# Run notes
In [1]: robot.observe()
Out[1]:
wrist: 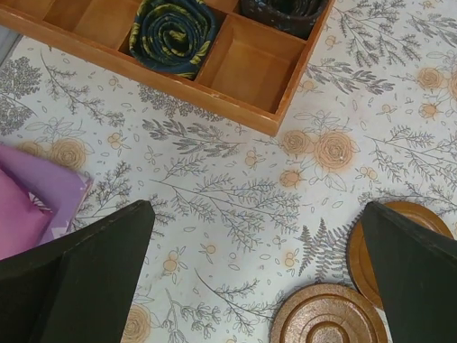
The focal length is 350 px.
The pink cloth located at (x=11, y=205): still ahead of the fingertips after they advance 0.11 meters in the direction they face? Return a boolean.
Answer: False
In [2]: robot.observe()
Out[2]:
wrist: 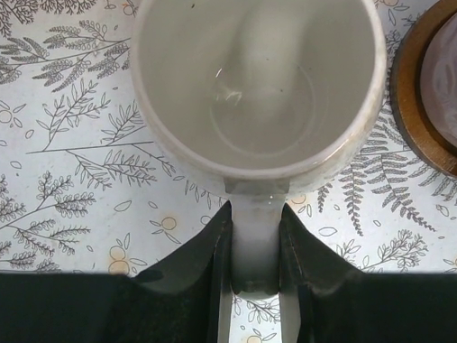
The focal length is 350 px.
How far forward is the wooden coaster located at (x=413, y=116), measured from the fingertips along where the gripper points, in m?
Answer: 0.061 meters.
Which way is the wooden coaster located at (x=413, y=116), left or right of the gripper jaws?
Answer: Right.
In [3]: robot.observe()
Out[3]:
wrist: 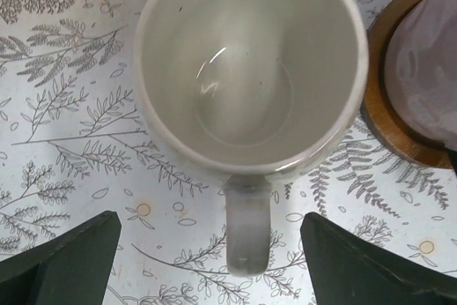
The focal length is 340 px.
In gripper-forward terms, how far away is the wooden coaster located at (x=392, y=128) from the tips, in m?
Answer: 0.063 meters.
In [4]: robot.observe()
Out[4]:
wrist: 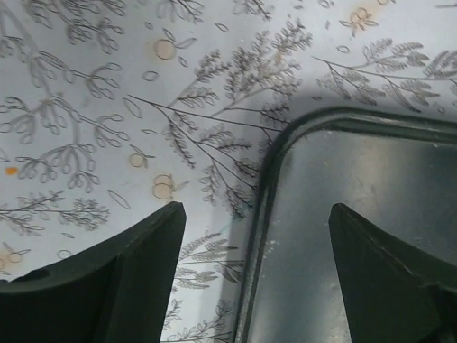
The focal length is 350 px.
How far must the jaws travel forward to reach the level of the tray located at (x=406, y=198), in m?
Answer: 0.038 meters.
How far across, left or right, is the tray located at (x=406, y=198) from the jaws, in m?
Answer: Right by 0.090 meters.
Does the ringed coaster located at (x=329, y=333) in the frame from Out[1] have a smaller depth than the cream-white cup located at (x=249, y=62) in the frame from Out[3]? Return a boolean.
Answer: False
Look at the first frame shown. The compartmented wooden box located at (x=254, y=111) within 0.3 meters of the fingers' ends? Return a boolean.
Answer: True
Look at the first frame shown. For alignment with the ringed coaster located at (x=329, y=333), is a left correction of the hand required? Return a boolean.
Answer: False
